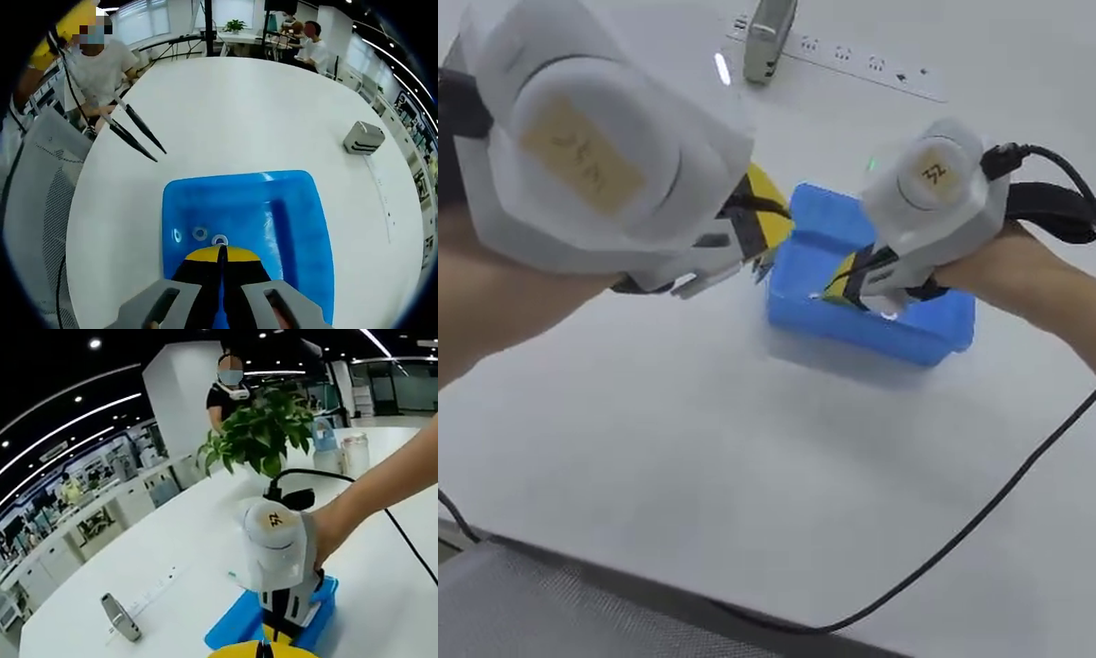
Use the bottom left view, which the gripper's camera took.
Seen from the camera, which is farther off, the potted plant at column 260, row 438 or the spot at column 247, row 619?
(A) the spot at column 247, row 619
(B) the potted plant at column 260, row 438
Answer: (B) the potted plant at column 260, row 438
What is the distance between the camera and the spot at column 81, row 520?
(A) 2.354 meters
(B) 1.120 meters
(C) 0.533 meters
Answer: (A) 2.354 meters
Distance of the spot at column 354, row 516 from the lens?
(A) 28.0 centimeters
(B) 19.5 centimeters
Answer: (B) 19.5 centimeters
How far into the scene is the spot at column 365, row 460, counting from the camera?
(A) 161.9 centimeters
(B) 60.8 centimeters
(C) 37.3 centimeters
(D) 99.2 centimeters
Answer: (B) 60.8 centimeters
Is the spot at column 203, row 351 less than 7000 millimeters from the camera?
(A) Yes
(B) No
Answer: (A) Yes
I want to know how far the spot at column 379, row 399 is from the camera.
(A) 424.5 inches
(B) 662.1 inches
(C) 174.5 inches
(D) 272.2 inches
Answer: (C) 174.5 inches
